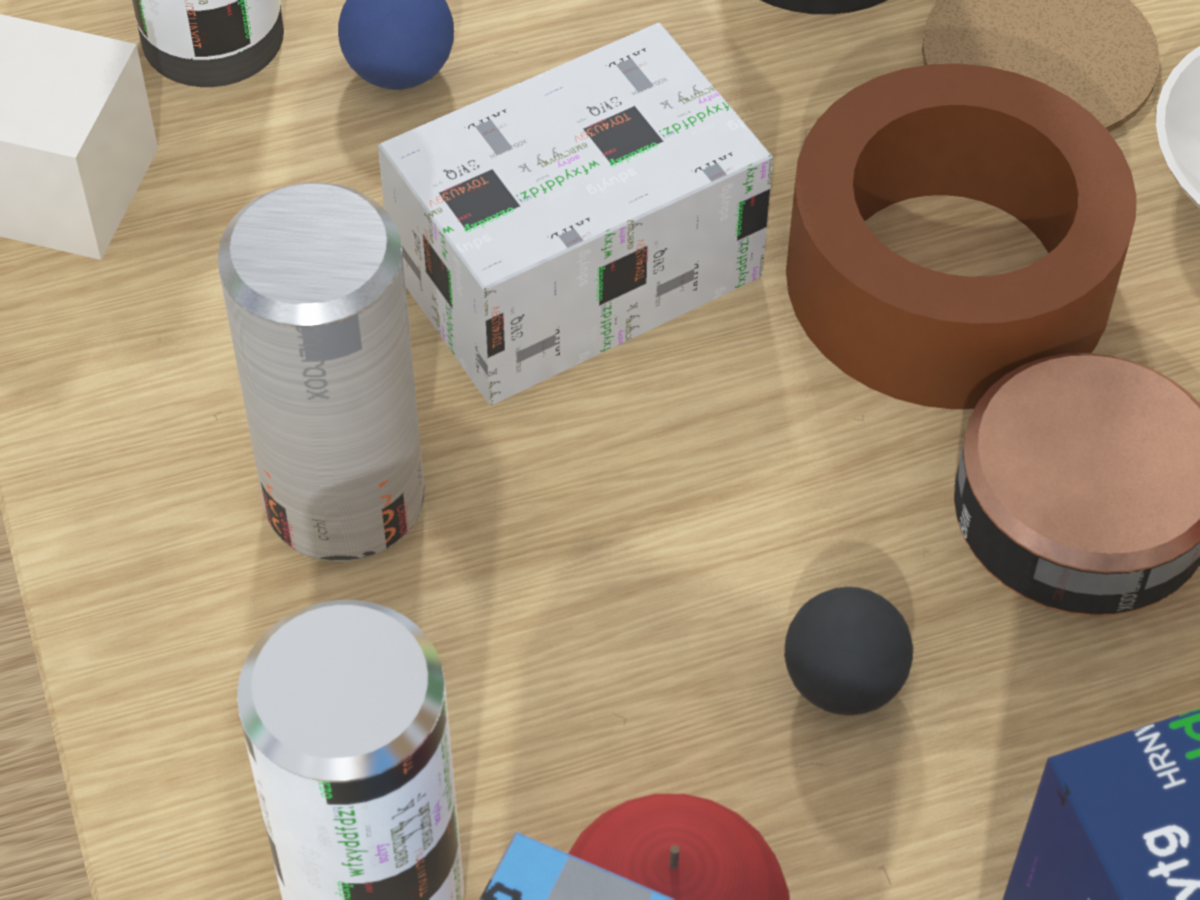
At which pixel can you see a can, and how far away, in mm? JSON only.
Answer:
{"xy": [353, 755], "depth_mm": 632}

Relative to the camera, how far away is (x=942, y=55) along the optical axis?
0.947 metres

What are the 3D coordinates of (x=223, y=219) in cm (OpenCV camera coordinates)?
(-13.5, -8.3, 90.6)

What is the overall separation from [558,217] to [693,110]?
2.56 inches

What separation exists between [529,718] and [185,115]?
0.285 m

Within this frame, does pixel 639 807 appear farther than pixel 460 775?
No

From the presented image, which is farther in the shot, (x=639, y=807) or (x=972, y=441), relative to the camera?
(x=972, y=441)

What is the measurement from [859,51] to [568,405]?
0.198m

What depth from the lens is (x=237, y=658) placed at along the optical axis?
0.802 m

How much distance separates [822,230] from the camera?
0.842 metres

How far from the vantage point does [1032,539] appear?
79.0 centimetres

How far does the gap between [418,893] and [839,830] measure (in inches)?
5.55

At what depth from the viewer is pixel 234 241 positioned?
727 mm

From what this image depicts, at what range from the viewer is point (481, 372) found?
0.849 metres

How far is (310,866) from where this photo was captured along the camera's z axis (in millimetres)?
679

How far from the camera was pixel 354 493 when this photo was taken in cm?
78.8

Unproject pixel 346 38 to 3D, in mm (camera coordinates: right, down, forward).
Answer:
(-92, -149, 917)

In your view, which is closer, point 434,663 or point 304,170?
point 434,663
